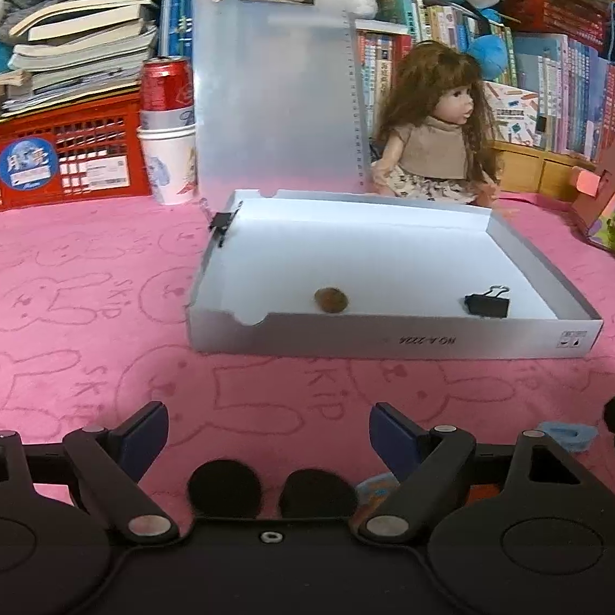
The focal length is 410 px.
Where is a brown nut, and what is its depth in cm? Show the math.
Pixel: (331, 299)
Edges: (314, 300), (348, 300)
Apparent size = 348 - 314 = 34 px
Physical size ≈ 2.4 cm
Distance = focal length × physical size / apparent size = 410 × 2.4 / 34 = 28.9 cm
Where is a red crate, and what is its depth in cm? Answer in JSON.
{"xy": [35, 157], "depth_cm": 48.1}
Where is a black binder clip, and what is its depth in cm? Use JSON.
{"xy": [487, 303], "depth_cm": 28.8}
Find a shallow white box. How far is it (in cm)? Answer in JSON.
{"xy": [393, 341], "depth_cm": 24.3}
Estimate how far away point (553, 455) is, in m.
0.073
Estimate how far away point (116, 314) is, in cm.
28.9
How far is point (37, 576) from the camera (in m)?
0.042
